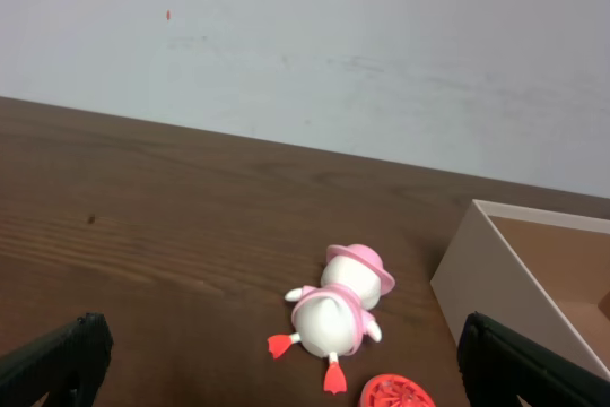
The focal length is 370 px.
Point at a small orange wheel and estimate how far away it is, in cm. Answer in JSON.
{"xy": [392, 390], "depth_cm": 24.3}
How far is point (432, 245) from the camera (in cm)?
43.2
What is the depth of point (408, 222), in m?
0.471
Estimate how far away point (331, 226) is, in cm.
43.5
